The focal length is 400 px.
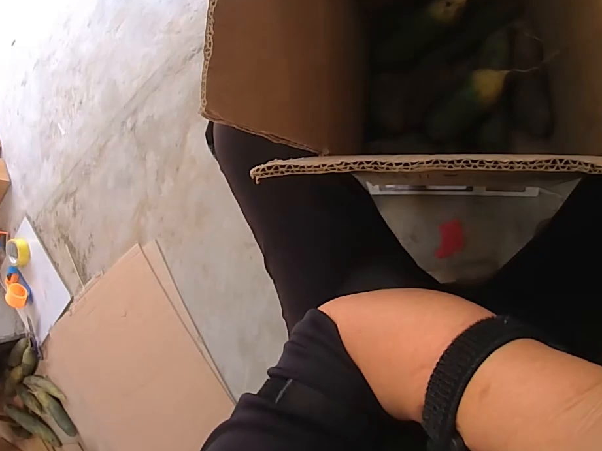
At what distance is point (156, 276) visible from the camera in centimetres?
99.0

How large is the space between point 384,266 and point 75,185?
103.7 cm

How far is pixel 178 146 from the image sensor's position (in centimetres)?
94.0

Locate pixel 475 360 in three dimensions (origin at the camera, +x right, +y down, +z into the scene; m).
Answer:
(0.063, 0.049, 0.130)

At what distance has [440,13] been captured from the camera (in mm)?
511

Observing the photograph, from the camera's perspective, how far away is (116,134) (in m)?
1.028

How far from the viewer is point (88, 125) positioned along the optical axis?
107.0 cm

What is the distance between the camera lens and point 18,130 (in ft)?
4.071

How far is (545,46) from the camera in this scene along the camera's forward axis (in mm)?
517

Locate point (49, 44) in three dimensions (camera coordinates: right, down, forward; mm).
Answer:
(-930, -671, 1177)

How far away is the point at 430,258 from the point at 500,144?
29.3 cm

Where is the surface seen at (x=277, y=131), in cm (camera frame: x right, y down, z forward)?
(-1.8, -7.1, 29.9)

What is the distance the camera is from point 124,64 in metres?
1.011

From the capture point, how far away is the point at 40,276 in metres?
1.178
